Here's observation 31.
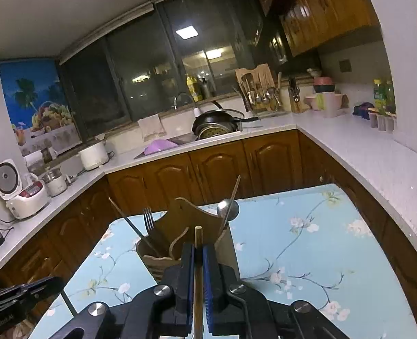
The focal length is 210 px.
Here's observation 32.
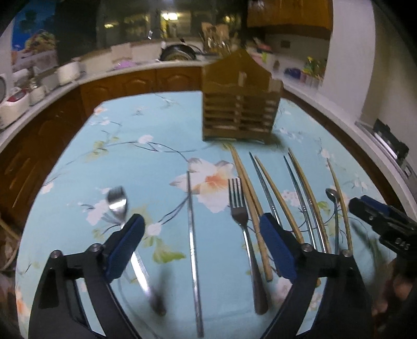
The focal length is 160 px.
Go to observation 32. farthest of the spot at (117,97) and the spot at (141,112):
the spot at (117,97)
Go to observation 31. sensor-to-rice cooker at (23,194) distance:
3.0 feet
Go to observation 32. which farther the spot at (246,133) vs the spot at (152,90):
the spot at (152,90)
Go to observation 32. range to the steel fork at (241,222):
0.6 feet
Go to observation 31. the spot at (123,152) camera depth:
6.6 feet
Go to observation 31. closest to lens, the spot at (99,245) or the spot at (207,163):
the spot at (99,245)
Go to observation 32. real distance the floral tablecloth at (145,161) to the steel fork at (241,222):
0.6 feet
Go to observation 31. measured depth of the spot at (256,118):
4.2 feet
